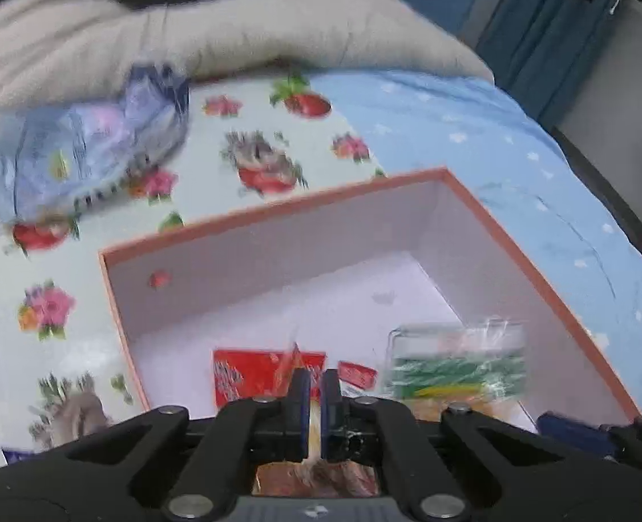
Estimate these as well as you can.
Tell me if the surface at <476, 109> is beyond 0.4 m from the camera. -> Yes.
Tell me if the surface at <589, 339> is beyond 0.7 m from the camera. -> No.
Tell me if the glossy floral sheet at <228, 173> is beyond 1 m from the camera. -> No.
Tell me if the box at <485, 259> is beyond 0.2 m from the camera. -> Yes.
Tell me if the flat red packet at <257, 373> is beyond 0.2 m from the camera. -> Yes.
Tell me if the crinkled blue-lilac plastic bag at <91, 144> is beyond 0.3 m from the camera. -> Yes.
